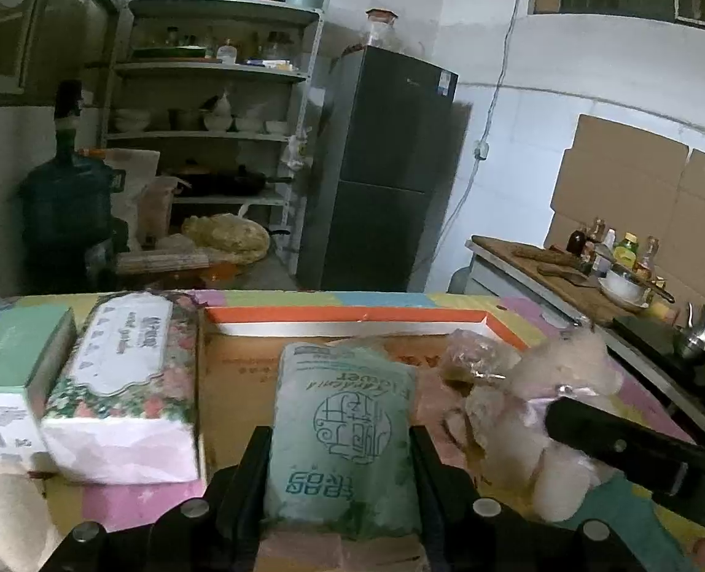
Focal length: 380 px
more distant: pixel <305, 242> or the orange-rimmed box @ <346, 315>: pixel <305, 242>
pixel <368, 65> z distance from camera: 63 inches
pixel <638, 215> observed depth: 44 inches
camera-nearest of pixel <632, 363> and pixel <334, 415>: pixel <334, 415>
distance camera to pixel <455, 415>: 9 inches
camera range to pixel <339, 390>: 4 inches
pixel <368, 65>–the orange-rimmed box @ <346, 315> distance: 66 inches
